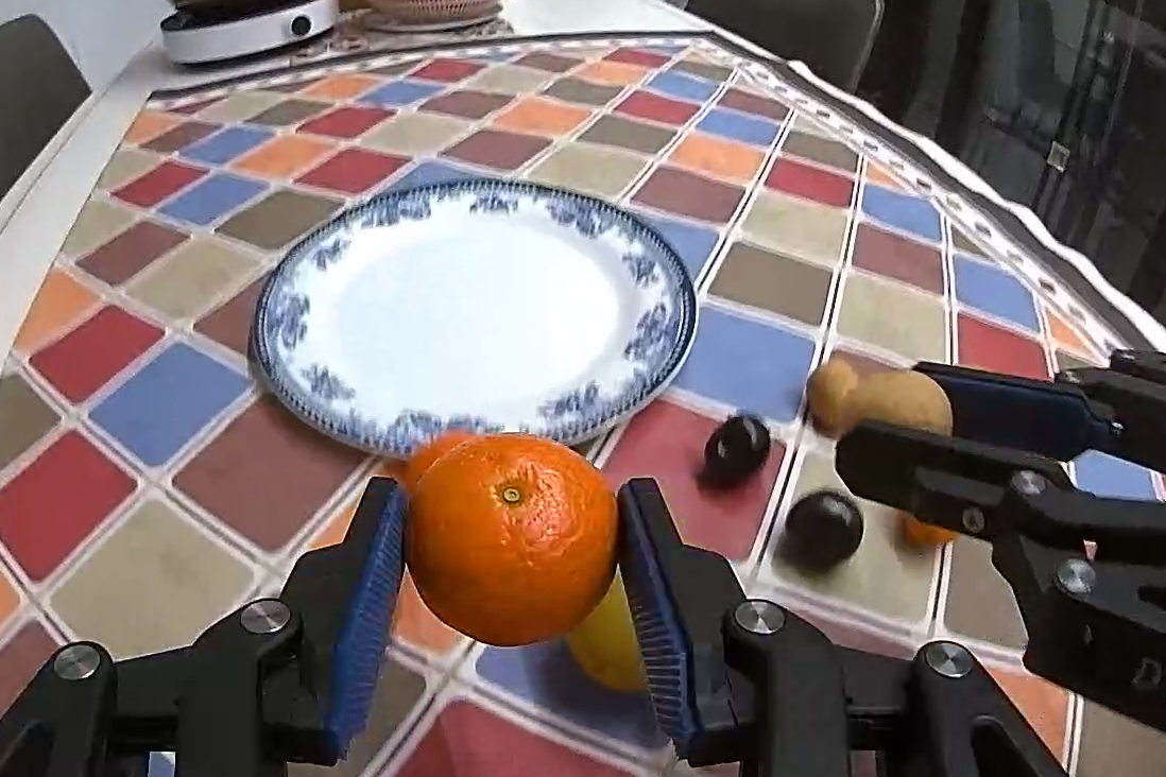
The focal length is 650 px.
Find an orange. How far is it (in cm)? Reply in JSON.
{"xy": [515, 520], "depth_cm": 10.4}
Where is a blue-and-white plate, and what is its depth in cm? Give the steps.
Location: (492, 305)
Endpoints: (254, 331), (696, 298)
Size in pixels = √((696 - 254)² + (331 - 298)²) = 443 px
Physical size ≈ 21.6 cm
Distance from the camera = focal length × physical size / size in pixels = 650 × 21.6 / 443 = 31.7 cm
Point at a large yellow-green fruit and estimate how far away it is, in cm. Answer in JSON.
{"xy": [603, 645], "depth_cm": 16.2}
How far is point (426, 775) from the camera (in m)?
0.160
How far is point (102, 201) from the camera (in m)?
0.447
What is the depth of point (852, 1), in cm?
67.8
